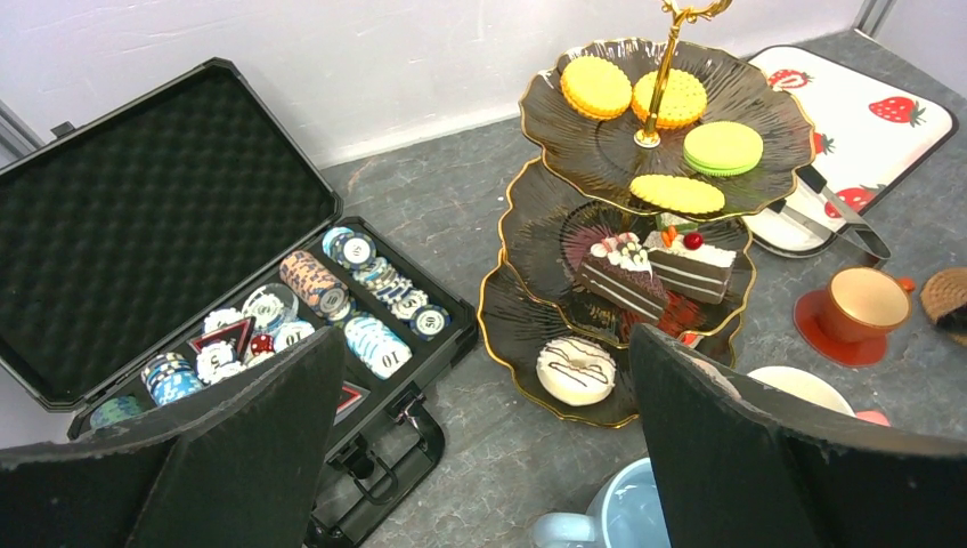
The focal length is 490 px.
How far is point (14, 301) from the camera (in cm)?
45.0
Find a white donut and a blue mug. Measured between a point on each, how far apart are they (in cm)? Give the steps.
White donut: pixel (575, 364), depth ≈ 43.8 cm
Blue mug: pixel (623, 524), depth ≈ 37.6 cm
Gap in the image plane ≈ 11.5 cm
Depth gap = 43.8 − 37.6 = 6.2 cm
Total distance = √(gap in the image plane² + depth gap²) = √(11.5² + 6.2²) = 13.1 cm
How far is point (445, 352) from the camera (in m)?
0.456
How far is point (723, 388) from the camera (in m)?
0.093
